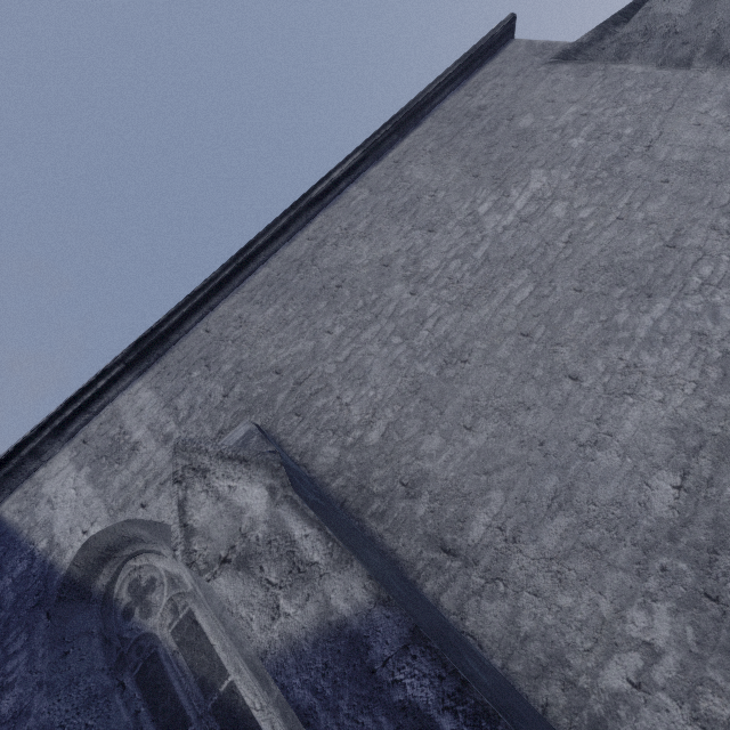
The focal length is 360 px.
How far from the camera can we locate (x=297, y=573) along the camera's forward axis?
1.52 metres

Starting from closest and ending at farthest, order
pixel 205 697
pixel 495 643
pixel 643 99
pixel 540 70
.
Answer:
pixel 495 643 < pixel 205 697 < pixel 643 99 < pixel 540 70

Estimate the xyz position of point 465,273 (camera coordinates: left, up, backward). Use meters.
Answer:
(-1.00, 0.91, -3.62)

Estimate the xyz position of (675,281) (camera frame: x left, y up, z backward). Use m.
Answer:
(-2.60, 0.70, -3.05)

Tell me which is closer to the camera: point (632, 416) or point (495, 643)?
point (495, 643)

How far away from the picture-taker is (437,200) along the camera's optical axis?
167 inches

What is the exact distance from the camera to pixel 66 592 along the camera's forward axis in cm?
300

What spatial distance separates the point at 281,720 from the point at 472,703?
6.28 feet

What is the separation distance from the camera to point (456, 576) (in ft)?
7.82

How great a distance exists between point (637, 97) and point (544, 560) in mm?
5279

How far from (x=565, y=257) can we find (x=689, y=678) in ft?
10.1

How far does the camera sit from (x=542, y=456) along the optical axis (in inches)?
103

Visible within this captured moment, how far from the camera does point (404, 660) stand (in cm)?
130

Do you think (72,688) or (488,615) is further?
(72,688)

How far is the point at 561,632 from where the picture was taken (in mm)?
2129

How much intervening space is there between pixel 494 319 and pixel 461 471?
140 cm

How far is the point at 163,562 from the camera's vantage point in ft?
10.4

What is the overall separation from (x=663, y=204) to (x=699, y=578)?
3.21 meters

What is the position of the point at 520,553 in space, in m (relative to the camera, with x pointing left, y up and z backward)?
(-1.01, -1.22, -2.37)

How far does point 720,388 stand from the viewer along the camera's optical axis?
2574 mm

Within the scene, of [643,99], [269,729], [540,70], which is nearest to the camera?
[269,729]

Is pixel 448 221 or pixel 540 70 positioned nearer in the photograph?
pixel 448 221

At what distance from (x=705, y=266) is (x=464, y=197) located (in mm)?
2308
